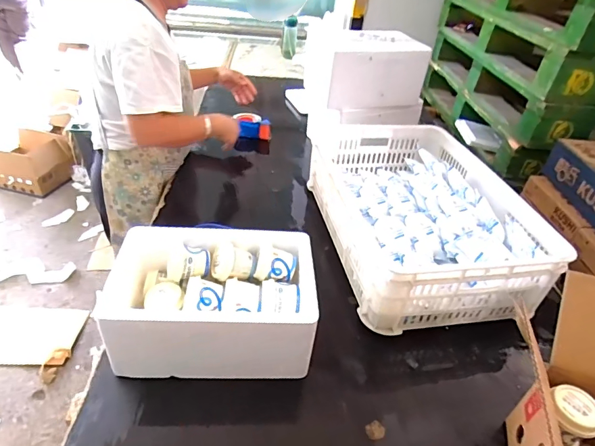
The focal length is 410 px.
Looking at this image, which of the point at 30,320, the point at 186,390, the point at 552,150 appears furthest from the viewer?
the point at 30,320

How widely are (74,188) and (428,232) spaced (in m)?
2.17

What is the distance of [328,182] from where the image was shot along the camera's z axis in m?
1.02

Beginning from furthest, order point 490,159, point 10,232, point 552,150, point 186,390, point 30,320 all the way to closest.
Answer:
point 10,232
point 30,320
point 490,159
point 552,150
point 186,390

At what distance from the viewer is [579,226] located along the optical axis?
1.08 metres

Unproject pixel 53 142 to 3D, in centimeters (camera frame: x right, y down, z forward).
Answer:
(-136.0, -45.1, 228.5)

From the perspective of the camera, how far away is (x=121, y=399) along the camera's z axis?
2.172 feet

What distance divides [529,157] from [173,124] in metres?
1.12

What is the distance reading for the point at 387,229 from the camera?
0.94 meters

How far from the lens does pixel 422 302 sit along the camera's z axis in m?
0.79

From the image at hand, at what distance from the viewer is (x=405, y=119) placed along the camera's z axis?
136.0 centimetres

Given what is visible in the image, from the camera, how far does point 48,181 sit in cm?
228.8

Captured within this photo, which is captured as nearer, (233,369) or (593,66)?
(233,369)

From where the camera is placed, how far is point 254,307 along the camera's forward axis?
0.72 metres

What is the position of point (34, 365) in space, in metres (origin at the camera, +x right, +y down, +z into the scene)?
(-0.981, 0.530, 1.525)

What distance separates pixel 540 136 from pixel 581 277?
2.720ft

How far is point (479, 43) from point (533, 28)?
30.2 centimetres

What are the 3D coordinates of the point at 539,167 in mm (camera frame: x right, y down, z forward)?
(795, -181, 1343)

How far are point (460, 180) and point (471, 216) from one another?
0.13 meters

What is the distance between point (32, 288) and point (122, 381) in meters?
1.43

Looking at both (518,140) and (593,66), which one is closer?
(593,66)

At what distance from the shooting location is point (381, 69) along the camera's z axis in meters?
1.21

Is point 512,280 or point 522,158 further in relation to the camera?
point 522,158
